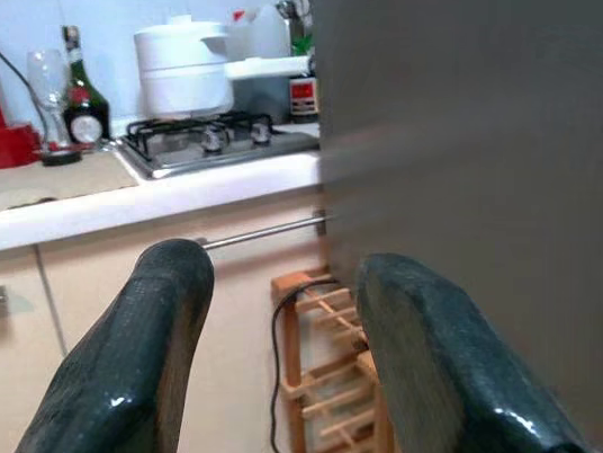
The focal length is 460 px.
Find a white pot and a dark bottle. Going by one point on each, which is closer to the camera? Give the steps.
White pot: at (187, 71), depth ≈ 82.6 cm
Dark bottle: at (87, 115), depth ≈ 91.1 cm
Comparison: 82.6 < 91.1
Answer: white pot
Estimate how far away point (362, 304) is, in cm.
10.5
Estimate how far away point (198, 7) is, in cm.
102.3
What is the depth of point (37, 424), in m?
0.058
